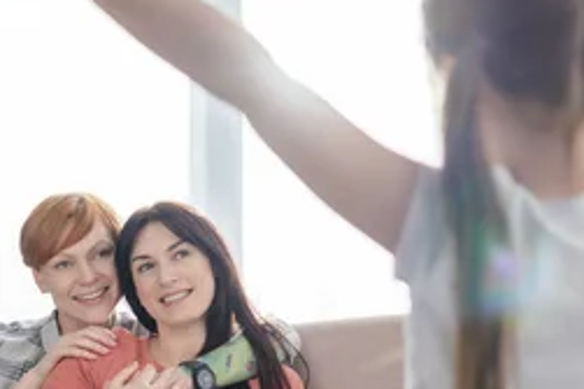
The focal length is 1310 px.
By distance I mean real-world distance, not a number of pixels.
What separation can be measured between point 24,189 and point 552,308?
2161mm

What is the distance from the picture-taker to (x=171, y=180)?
2.83 m

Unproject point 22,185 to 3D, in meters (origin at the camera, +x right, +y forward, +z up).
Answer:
(-0.59, 2.95, 0.02)

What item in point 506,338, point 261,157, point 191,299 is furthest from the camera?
point 261,157

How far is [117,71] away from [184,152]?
249 millimetres

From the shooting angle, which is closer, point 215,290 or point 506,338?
point 506,338

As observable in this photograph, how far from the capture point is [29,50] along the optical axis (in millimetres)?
3005

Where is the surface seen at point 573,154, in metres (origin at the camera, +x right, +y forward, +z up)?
(0.21, 0.97, 0.03)

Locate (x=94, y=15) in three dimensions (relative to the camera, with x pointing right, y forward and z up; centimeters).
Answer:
(-44, 296, 40)

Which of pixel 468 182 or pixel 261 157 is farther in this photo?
pixel 261 157

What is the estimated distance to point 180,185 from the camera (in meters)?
2.83

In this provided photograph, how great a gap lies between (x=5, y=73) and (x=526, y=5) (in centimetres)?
224

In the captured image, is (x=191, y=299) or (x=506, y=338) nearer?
(x=506, y=338)

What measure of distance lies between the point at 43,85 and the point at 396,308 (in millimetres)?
979

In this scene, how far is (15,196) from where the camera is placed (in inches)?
116

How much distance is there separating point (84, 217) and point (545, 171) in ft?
4.64

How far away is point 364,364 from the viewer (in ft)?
7.07

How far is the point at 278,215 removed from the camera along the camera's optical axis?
270cm

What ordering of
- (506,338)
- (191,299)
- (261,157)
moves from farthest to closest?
(261,157)
(191,299)
(506,338)

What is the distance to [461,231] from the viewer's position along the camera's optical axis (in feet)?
3.02

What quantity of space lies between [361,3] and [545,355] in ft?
6.01

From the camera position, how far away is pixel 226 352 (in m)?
2.03

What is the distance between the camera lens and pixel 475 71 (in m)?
0.95
